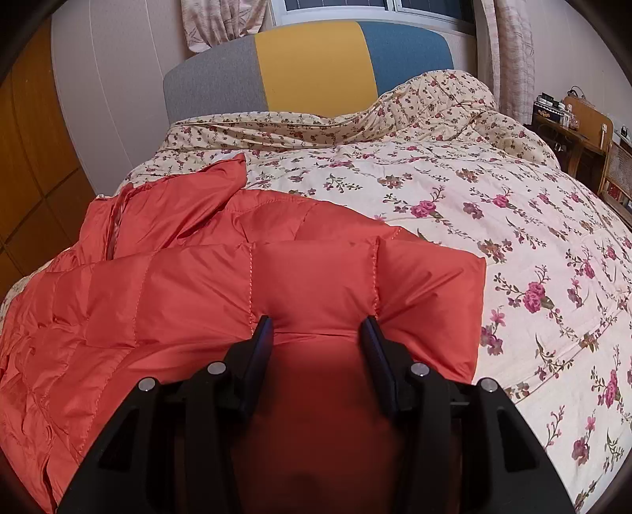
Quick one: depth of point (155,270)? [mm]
125 millimetres.
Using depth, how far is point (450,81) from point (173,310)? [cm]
105.4 centimetres.
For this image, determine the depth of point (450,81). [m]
0.619 metres.
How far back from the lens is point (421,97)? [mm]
669 millimetres.
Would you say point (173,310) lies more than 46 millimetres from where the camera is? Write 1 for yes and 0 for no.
1
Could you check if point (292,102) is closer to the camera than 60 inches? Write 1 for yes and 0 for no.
1
